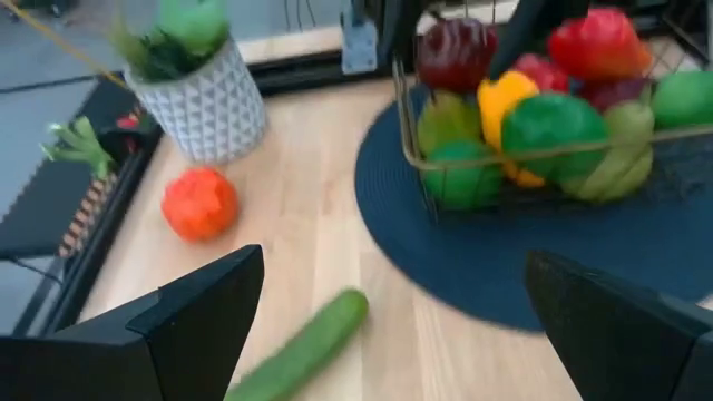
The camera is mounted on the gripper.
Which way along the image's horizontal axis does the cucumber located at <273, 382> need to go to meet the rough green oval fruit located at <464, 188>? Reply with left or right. right
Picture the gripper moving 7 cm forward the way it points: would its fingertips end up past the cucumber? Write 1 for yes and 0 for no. 0
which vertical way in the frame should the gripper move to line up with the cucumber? down
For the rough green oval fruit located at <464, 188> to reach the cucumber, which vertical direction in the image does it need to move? down
